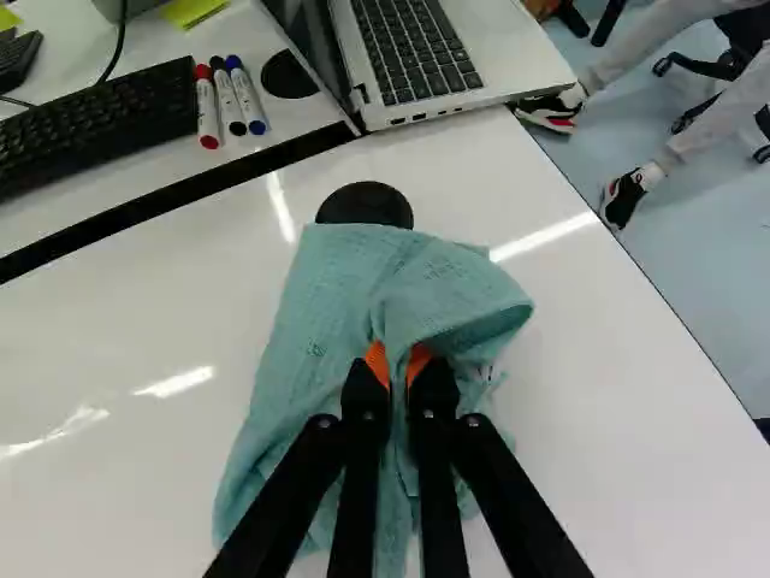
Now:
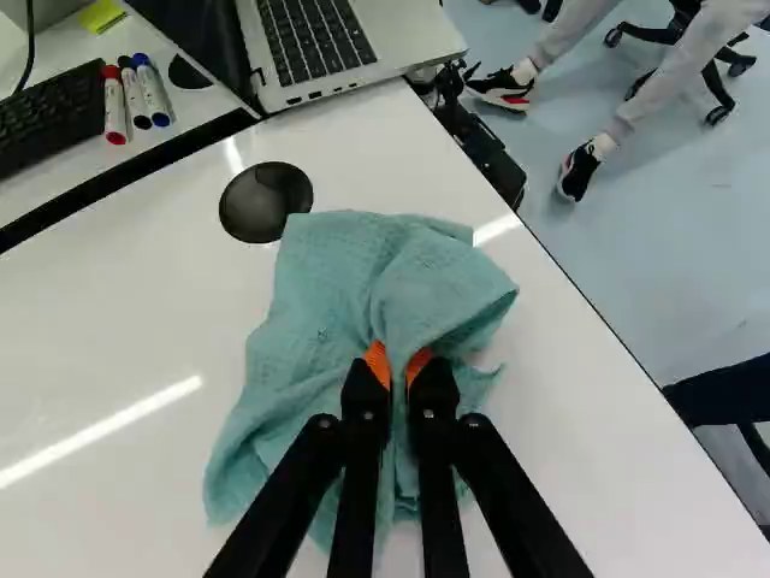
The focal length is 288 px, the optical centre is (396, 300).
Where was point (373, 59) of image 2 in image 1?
[479, 84]
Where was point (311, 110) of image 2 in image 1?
[414, 131]
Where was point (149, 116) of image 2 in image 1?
[246, 122]
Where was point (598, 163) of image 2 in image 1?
[644, 192]
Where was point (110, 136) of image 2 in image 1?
[203, 139]
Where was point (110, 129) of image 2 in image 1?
[203, 132]
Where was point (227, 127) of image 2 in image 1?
[325, 141]
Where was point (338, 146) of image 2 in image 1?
[439, 171]
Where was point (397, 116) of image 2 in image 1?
[500, 144]
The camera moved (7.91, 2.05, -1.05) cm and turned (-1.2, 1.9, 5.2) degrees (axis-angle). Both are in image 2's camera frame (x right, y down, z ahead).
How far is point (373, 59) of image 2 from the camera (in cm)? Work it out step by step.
In image 1: (479, 84)
Lens distortion: small
Without the rotation = (479, 84) rotated by (1.2, -1.9, -5.2) degrees = (450, 70)
Shift in x = 450 - 373 = 77 px
Pixels from centre = 450 - 396 = 54 px
Depth = (focal length * move right - pixels from centre * move ahead) / shift = (288 * 7.91 - 54 * (-1.05)) / 77 = (2278.08 - (-56.7)) / 77 = 2334.78 / 77 = 30.3 cm
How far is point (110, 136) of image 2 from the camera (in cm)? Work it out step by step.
In image 1: (203, 139)
Lens distortion: too large to triangulate
Depth ~ 28.8 cm
